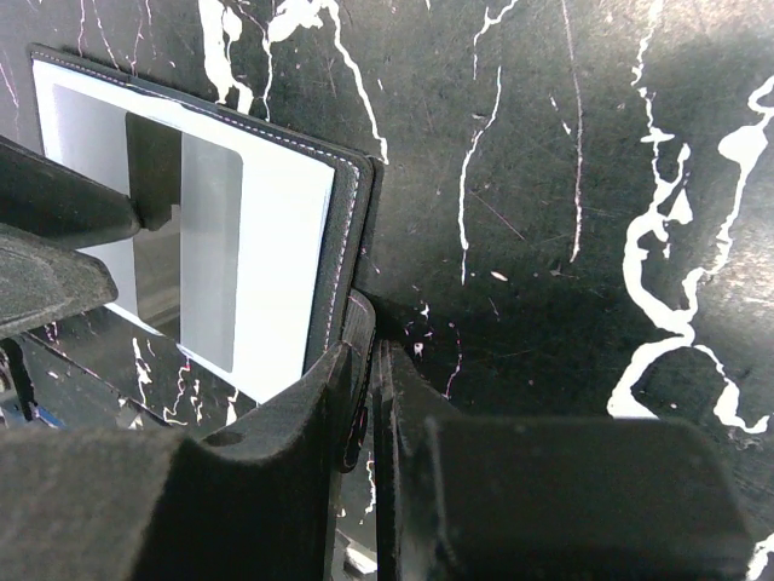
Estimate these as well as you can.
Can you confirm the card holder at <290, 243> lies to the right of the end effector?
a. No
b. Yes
a
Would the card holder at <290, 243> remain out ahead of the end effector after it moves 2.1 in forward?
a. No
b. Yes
a
